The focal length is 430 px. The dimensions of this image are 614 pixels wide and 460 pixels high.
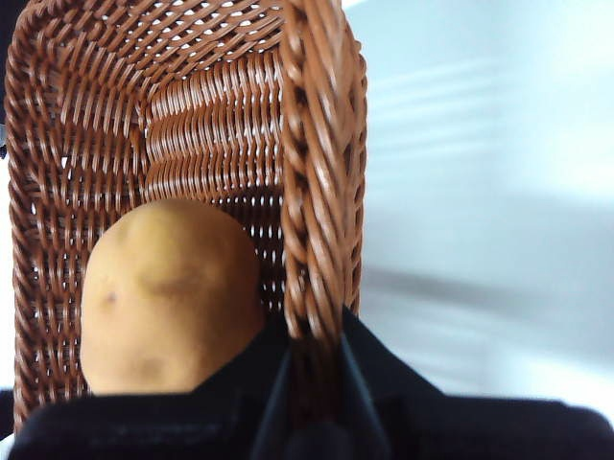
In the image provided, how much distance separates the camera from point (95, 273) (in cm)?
15.3

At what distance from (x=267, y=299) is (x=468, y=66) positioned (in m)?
0.166

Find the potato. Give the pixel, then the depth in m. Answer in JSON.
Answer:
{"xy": [169, 296], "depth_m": 0.141}

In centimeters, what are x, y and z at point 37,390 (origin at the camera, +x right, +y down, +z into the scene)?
(-12.9, 7.6, 20.2)

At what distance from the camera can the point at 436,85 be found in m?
0.248

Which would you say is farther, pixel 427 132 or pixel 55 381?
pixel 427 132

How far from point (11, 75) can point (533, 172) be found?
255 mm

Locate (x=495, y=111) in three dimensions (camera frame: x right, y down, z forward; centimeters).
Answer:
(9.3, -6.0, 22.4)

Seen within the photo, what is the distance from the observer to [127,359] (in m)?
0.141

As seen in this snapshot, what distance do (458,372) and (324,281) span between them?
14.5 centimetres

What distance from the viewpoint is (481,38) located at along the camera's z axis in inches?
9.25

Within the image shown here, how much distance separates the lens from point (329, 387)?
0.340 ft

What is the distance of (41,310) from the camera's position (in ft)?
0.679

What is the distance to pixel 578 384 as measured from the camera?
18.3 centimetres

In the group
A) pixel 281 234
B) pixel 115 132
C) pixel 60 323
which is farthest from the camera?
pixel 115 132

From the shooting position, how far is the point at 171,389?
0.456ft

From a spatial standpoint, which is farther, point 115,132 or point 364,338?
point 115,132

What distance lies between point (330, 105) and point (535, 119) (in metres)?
0.150
